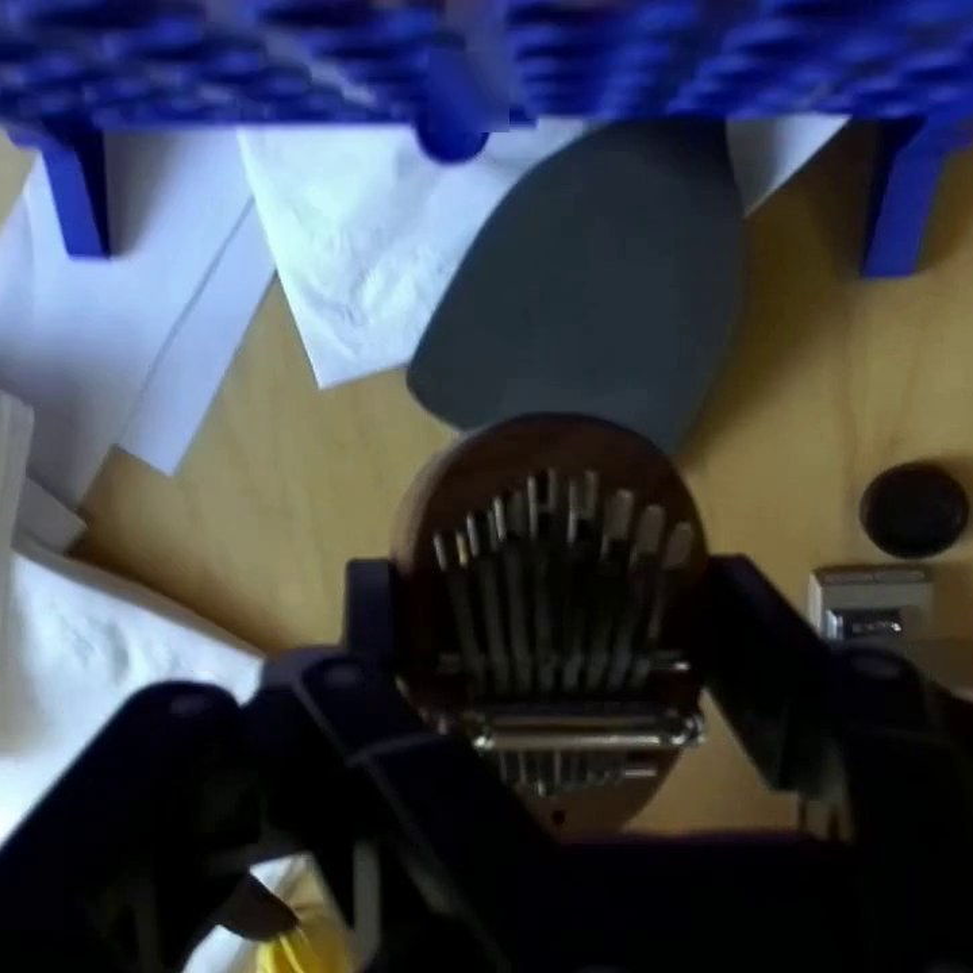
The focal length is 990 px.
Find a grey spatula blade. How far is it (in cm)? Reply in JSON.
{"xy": [596, 285], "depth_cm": 30.0}
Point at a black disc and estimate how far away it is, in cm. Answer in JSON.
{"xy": [914, 510], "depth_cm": 32.2}
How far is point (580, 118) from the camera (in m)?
0.272
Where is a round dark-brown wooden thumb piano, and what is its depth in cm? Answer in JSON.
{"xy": [556, 541], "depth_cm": 15.5}
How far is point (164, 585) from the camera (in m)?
0.382
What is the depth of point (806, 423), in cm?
32.7
